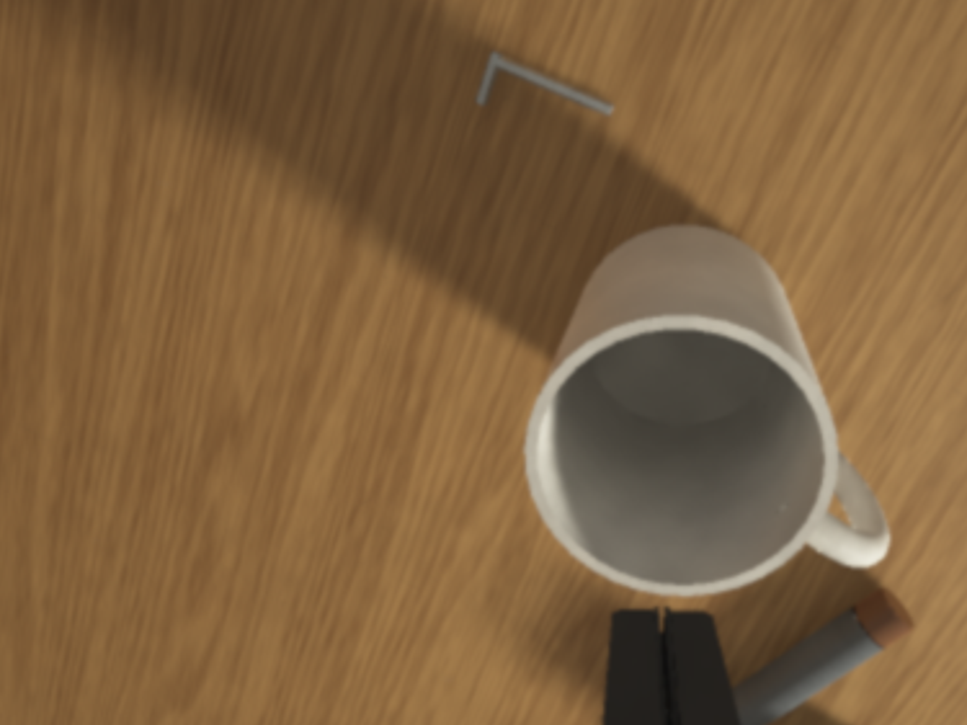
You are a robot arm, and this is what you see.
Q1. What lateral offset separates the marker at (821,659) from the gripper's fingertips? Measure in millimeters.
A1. That's 76 mm to the right.

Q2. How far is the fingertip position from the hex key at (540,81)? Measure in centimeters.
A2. About 19.5 cm from the hex key at (540,81).

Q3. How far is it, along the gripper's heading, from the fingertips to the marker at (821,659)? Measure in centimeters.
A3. Still 11.9 cm.

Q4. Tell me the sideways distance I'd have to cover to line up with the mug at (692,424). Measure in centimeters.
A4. I'd say 2.5 cm to the right.

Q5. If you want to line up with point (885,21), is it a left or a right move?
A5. Should be right.

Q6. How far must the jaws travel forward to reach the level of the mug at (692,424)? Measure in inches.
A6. Approx. 6.2 in.

